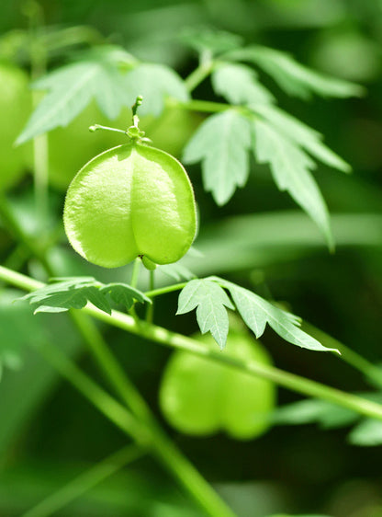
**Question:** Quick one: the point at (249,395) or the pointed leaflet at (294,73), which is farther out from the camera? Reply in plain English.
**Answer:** Ranking the pointed leaflet at (294,73) and the point at (249,395) by depth, the farther comes out as the point at (249,395).

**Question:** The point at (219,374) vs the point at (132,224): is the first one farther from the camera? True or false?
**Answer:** True.

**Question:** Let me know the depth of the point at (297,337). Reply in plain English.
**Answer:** Relative to the camera, the point at (297,337) sits at a depth of 18.6 centimeters.

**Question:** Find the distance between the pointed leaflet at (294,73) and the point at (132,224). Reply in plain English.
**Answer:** The Euclidean distance from the pointed leaflet at (294,73) to the point at (132,224) measures 9.6 centimeters.

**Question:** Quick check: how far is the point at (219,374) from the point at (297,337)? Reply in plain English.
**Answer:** The Euclidean distance from the point at (219,374) to the point at (297,337) measures 12.2 centimeters.

